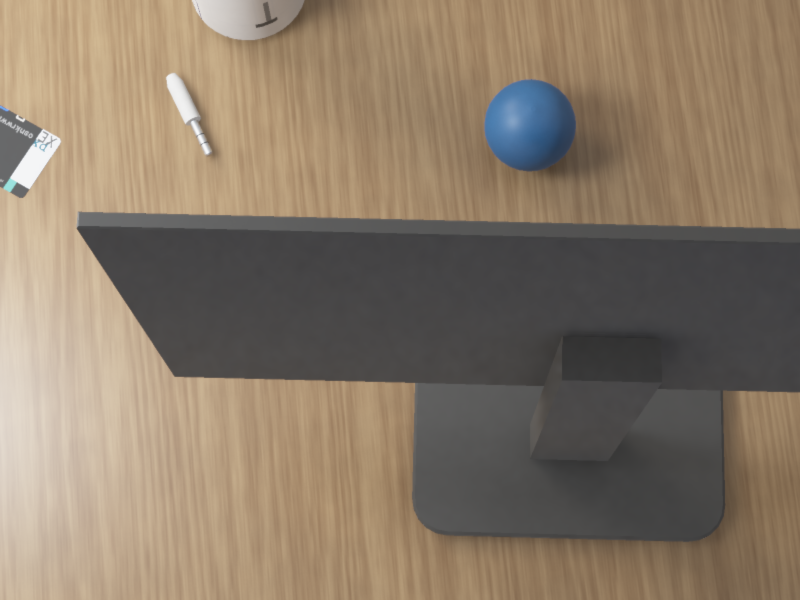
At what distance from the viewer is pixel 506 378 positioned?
1059mm

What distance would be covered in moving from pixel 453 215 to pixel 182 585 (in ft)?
1.089

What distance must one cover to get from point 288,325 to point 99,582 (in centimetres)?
34.1

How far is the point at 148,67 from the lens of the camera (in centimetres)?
128.2

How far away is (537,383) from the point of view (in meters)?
1.071

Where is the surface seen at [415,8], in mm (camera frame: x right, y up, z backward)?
(12, 223, -1292)

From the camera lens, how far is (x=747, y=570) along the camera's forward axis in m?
1.183

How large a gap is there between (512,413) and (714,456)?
145 millimetres

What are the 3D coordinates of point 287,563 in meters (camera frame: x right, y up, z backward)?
(-0.079, -0.185, -1.186)

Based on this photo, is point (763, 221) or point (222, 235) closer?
point (222, 235)

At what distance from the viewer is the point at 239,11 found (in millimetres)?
1230

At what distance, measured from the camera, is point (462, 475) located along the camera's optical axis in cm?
119.1

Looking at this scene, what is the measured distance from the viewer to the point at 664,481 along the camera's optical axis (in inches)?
46.80

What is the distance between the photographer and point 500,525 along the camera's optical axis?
1.182m

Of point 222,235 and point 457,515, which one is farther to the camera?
point 457,515

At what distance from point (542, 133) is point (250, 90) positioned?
0.757 feet

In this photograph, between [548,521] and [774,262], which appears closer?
[774,262]
